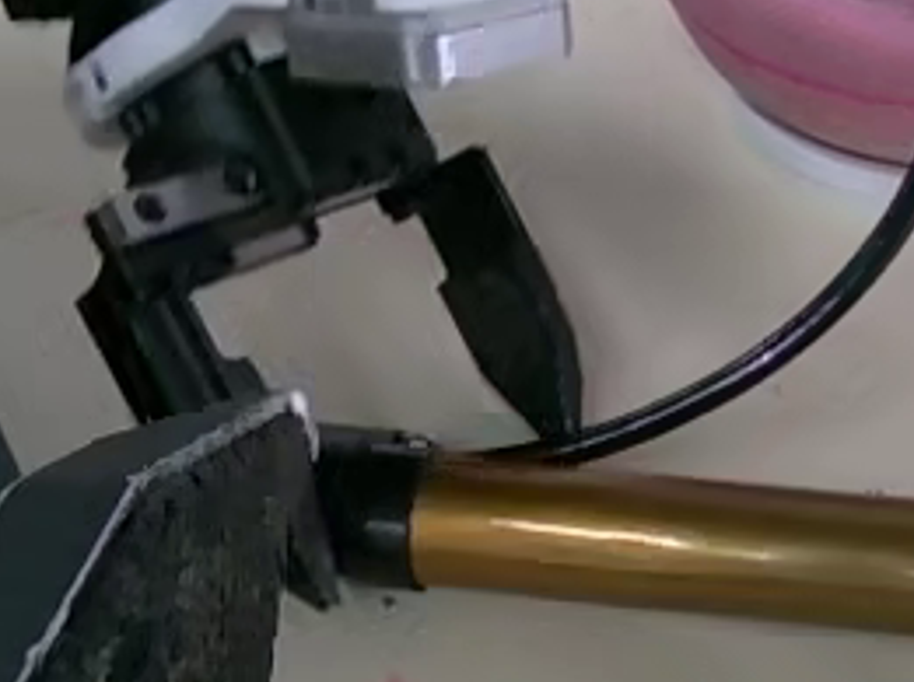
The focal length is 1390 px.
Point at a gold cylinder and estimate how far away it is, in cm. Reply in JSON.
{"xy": [618, 540], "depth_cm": 27.9}
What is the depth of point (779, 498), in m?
0.284
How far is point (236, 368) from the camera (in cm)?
28.4
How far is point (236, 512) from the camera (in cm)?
8.5
